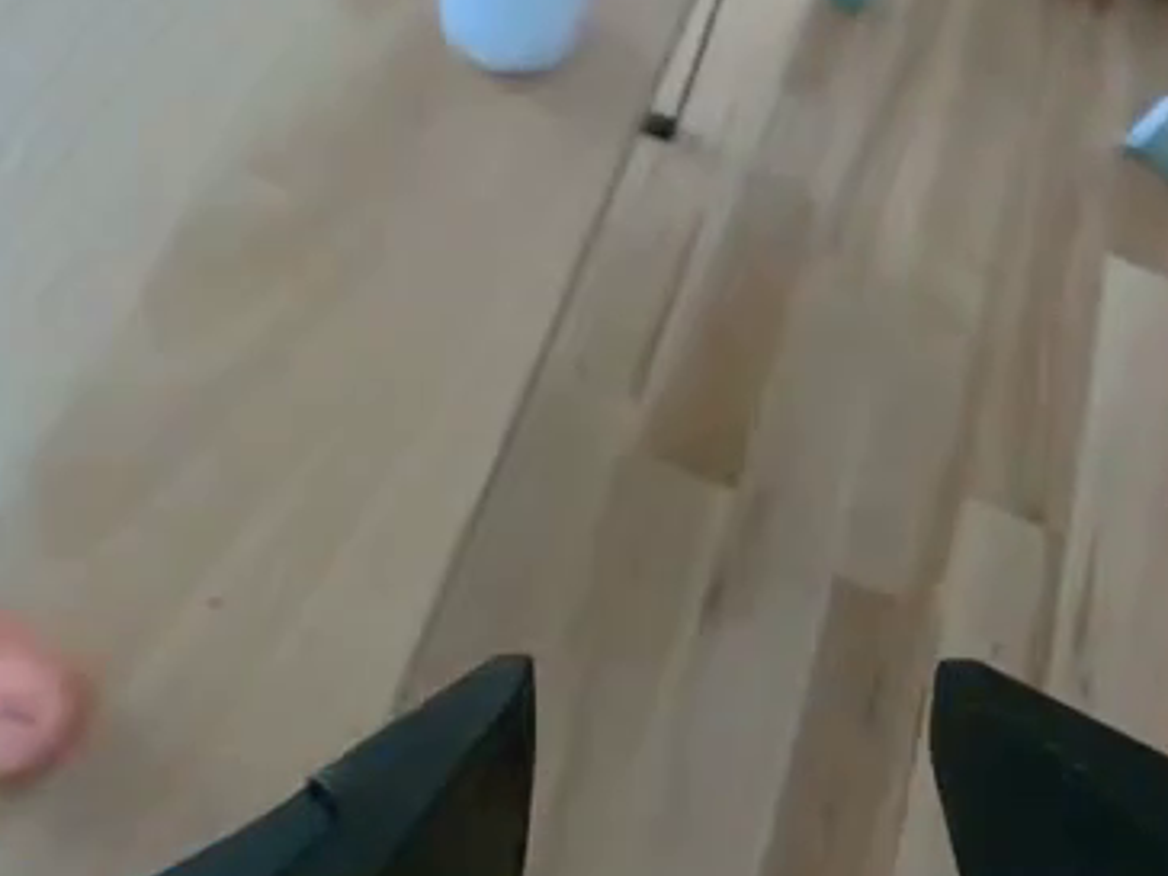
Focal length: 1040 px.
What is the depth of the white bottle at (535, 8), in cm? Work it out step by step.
Real span: about 3.4 cm
Opposite edges: (441, 8), (588, 8)
Apparent span = 588 - 441 = 147 px
Distance from the camera = focal length * real span / apparent span = 1040 * 3.4 / 147 = 24.1 cm
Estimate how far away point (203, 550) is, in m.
0.194
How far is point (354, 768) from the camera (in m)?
0.078
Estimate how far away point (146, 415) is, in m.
0.200
